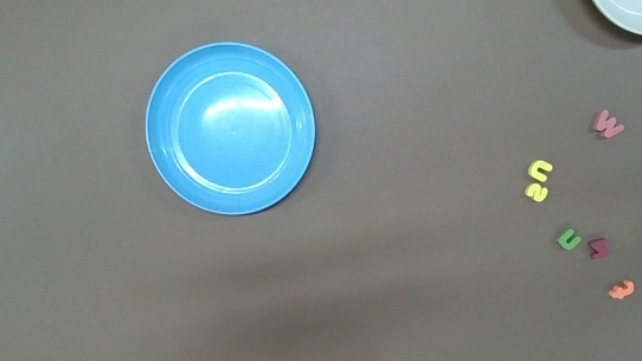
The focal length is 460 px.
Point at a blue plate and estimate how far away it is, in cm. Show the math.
Location: (230, 129)
Edges: (230, 43), (230, 213)
Size in the image = 213 − 43 = 170 px
Actual size ≈ 19.7 cm
Depth = focal length × actual size ÷ size in the image = 460 × 19.7 ÷ 170 = 53.3 cm
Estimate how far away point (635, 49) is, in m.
0.55
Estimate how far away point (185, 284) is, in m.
0.59
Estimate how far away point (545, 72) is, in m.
0.55
